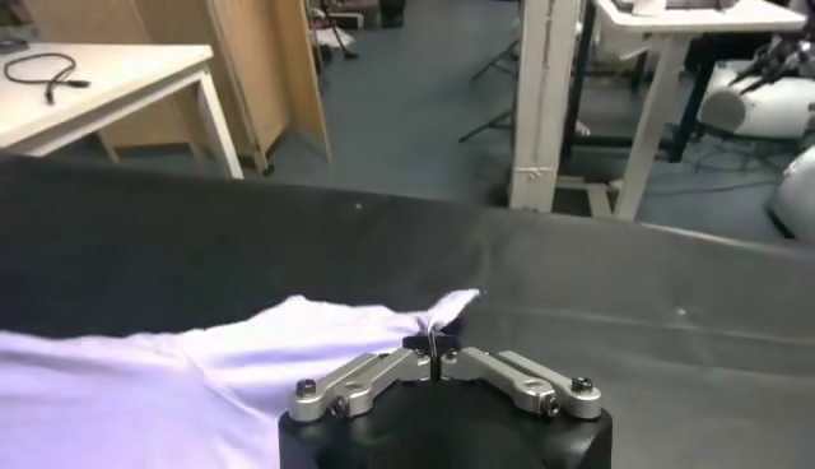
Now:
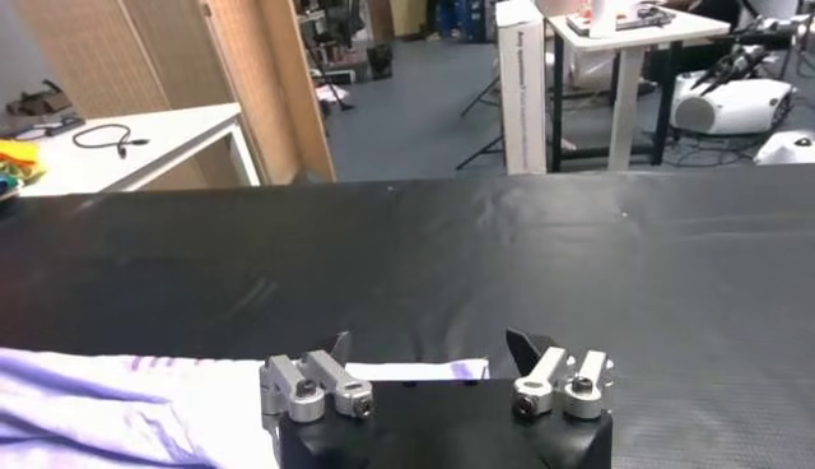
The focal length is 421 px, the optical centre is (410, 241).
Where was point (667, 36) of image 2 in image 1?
[727, 24]
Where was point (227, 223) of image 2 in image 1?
[132, 230]
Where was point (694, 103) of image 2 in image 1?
[726, 98]
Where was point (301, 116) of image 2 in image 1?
[294, 63]
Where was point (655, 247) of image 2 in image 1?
[730, 389]
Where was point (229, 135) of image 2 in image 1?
[197, 84]
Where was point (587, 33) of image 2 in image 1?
[630, 8]
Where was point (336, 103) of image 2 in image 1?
[339, 50]
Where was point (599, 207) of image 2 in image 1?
[643, 289]
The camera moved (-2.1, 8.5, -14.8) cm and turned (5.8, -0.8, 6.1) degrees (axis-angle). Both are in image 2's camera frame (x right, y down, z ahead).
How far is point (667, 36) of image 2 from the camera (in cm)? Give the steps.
In image 1: (727, 24)
Lens distortion: small
Without the rotation = (727, 24) rotated by (-5.8, 0.8, -6.1) degrees = (699, 43)
Disparity in x = 699 - 667 = 32 px
Pixels from centre = 699 - 410 = 289 px
Depth = (focal length × move right - pixels from centre × move ahead) / disparity = (421 × (-2.1) - 289 × (-14.8)) / 32 = (-884.1 - (-4277.2)) / 32 = 3393.1 / 32 = 106.0 cm
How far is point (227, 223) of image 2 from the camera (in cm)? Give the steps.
In image 1: (132, 230)
Lens distortion: small
Without the rotation = (132, 230) rotated by (-5.8, 0.8, -6.1) degrees = (141, 302)
Disparity in x = 141 - 227 = -86 px
Pixels from centre = 141 - 410 = -269 px
Depth = (focal length × move right - pixels from centre × move ahead) / disparity = (421 × (-2.1) - (-269) × (-14.8)) / (-86) = (-884.1 - 3981.2) / (-86) = -4865.3 / (-86) = 56.6 cm
